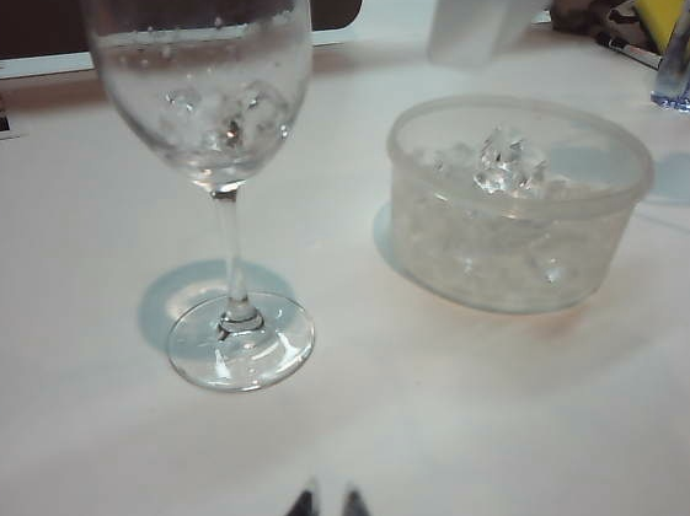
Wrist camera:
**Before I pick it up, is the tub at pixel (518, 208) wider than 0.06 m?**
yes

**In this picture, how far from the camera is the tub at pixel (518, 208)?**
approximately 0.280 m

